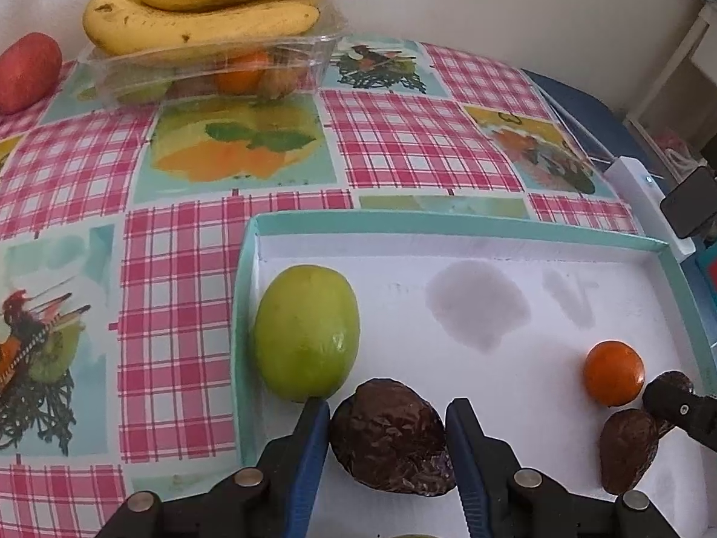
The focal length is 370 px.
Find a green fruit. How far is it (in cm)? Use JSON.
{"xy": [308, 318], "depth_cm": 12.0}
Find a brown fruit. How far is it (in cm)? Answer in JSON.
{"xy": [630, 433], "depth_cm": 14.4}
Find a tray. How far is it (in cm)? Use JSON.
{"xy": [590, 285], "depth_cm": 21.4}
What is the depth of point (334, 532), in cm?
12.2
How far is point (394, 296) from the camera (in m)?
0.17
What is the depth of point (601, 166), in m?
0.31
